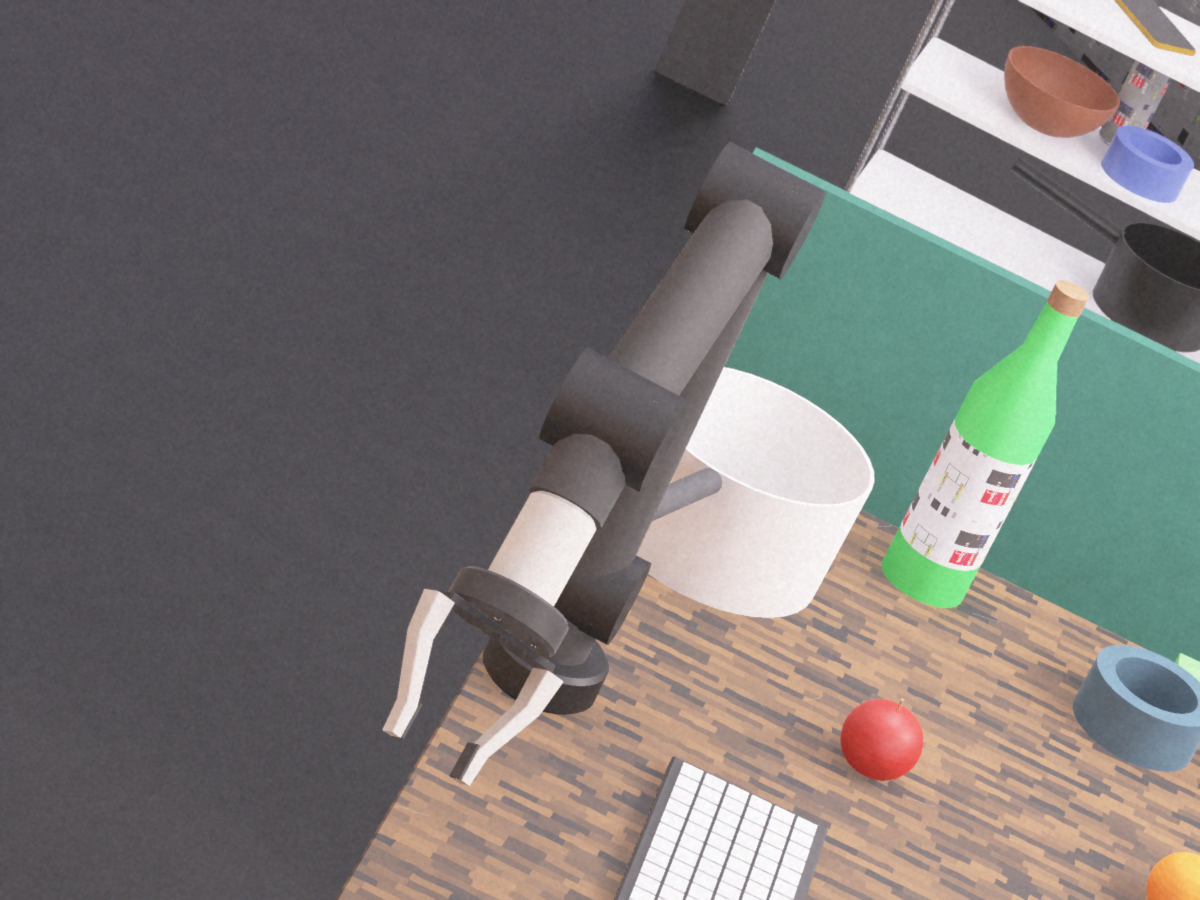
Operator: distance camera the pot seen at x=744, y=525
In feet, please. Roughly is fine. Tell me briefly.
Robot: Roughly 11 ft.
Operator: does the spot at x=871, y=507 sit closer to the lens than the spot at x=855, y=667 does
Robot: No
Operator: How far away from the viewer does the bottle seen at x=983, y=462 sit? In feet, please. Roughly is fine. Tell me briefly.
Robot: I'd say 12 ft.
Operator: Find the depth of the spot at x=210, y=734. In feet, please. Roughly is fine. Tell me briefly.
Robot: Around 15 ft.
